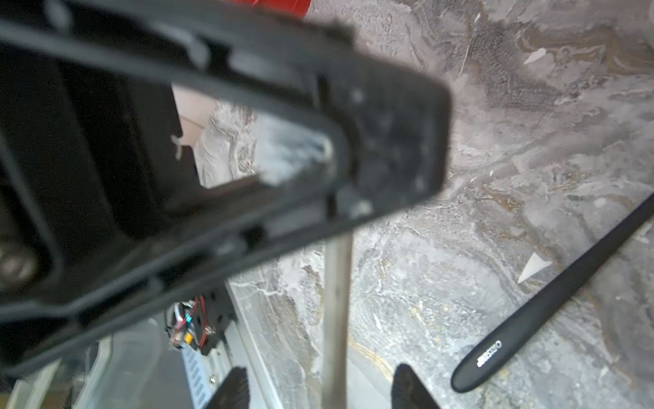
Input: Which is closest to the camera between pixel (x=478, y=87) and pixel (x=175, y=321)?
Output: pixel (x=478, y=87)
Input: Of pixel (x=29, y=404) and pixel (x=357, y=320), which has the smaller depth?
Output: pixel (x=357, y=320)
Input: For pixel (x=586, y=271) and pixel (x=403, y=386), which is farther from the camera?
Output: pixel (x=586, y=271)
